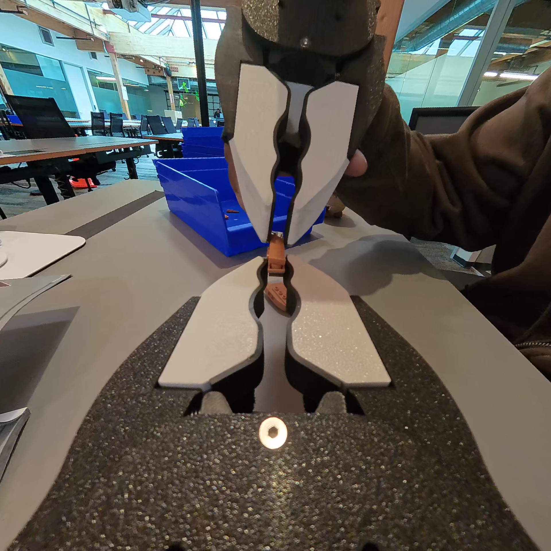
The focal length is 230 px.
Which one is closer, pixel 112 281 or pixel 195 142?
pixel 112 281

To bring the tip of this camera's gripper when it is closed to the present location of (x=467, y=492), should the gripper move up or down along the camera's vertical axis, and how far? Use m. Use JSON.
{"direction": "down", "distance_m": 0.051}

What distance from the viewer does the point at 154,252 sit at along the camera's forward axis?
0.357 meters

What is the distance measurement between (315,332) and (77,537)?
6.6 centimetres

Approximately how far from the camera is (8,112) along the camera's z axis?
3953 mm

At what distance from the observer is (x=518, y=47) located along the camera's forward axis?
3.069 metres

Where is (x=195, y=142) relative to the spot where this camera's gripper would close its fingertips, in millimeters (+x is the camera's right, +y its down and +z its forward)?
(-330, -542, 813)

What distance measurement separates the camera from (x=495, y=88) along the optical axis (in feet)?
10.017

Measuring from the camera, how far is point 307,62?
0.414ft

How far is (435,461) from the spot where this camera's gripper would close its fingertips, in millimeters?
113

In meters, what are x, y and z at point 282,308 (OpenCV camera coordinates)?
(0.008, 0.036, 0.257)

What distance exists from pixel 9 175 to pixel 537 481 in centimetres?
227.6

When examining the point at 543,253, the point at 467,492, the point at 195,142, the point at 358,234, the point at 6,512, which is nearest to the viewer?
the point at 467,492

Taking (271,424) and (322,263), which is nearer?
(271,424)

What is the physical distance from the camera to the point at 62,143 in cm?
200.0

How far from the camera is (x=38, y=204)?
2822 mm

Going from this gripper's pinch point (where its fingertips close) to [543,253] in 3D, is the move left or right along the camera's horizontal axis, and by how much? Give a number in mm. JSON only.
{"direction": "right", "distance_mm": 279}

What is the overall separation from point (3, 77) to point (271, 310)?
7994 mm

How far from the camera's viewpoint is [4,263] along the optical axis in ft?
0.971

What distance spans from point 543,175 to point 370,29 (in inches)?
10.74

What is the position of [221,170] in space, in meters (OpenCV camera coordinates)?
(-0.129, -0.251, 0.553)

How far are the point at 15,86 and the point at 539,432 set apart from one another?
27.781 feet

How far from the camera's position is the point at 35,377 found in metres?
0.180

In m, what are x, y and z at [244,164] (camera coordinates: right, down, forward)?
(-0.016, -0.058, 0.120)

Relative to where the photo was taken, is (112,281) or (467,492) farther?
(112,281)

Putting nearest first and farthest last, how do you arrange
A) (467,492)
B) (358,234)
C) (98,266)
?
(467,492) → (98,266) → (358,234)

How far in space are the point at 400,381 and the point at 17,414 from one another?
0.228 meters
